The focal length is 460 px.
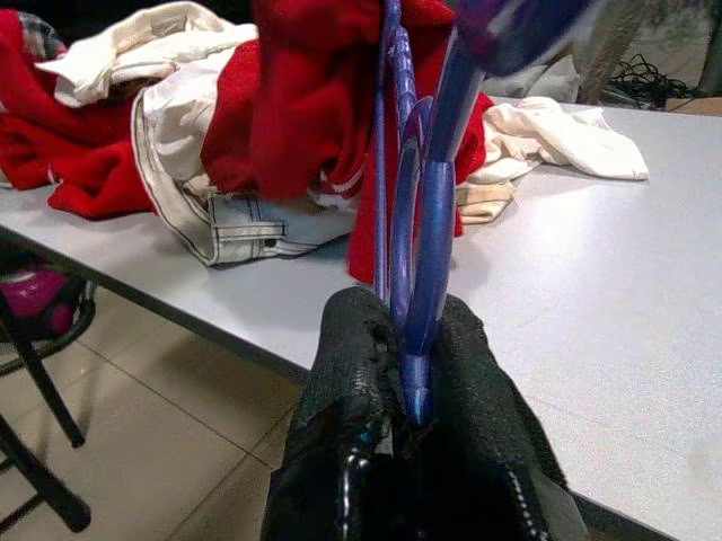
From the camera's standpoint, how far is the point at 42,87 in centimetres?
44.3

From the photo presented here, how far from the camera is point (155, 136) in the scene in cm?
37.3

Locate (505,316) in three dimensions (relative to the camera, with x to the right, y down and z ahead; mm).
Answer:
(89, 32, 279)

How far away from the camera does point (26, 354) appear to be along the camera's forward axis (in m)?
0.92

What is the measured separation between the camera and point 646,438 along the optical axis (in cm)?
20.5

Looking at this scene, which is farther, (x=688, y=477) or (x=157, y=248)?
(x=157, y=248)

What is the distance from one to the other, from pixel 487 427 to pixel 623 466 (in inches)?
7.10

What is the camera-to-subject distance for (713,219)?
1.230 ft

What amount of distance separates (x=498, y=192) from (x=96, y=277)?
0.34 metres

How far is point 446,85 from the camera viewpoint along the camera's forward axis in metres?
0.06

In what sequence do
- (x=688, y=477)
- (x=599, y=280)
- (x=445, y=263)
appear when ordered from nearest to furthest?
(x=445, y=263) → (x=688, y=477) → (x=599, y=280)

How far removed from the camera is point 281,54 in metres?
0.20

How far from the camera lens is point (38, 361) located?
3.099 feet

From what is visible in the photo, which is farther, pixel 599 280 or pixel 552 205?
pixel 552 205

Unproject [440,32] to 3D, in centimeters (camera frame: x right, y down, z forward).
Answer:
(3.4, -10.1, 19.6)

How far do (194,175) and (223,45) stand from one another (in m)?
0.15

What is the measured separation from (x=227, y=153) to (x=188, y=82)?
0.10 m

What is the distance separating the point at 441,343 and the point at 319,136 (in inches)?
6.59

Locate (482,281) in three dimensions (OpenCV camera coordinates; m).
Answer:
(0.083, 0.012, 0.312)

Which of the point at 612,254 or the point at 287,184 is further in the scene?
the point at 612,254

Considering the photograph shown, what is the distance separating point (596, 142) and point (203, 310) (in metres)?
0.44

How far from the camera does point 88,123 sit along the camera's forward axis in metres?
0.45

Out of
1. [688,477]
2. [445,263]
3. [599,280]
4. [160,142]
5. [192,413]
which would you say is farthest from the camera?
[192,413]
